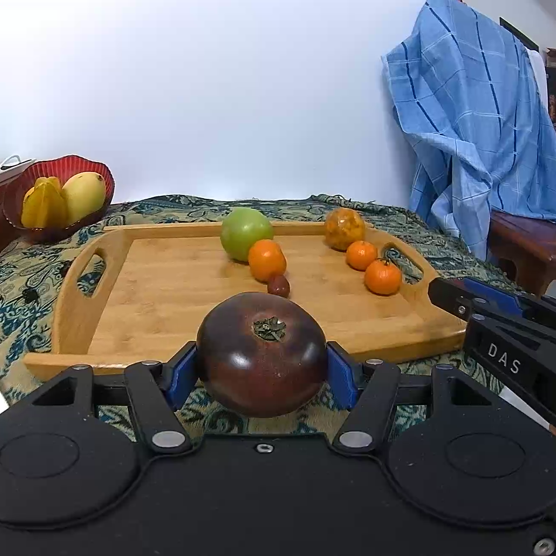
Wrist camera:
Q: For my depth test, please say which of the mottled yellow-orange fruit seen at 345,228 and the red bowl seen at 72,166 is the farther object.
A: red bowl
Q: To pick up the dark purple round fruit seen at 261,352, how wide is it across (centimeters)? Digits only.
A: 5.7
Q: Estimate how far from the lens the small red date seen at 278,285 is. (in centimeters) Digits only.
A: 29.4
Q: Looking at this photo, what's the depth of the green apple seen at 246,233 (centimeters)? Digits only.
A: 33.6
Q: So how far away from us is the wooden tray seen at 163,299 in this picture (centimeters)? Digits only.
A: 29.3
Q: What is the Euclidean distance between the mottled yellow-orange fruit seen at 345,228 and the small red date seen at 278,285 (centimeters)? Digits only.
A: 14.1
